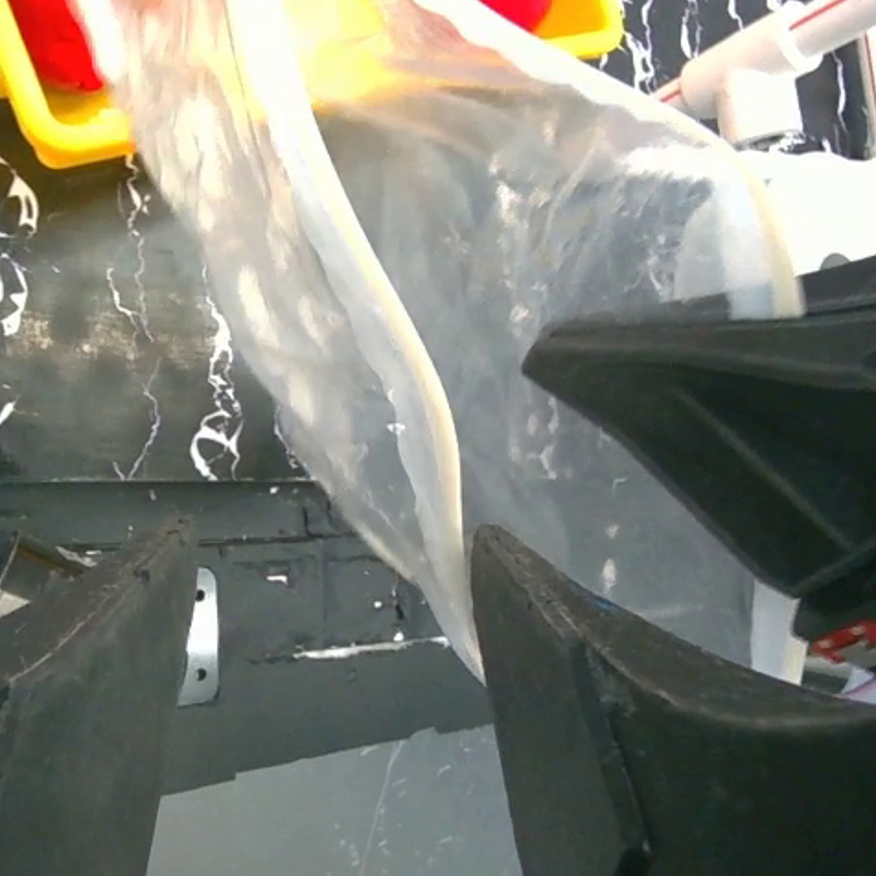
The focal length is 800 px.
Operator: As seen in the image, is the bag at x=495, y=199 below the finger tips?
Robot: no
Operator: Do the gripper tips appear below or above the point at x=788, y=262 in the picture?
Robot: below
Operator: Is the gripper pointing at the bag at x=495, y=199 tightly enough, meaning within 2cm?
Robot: no
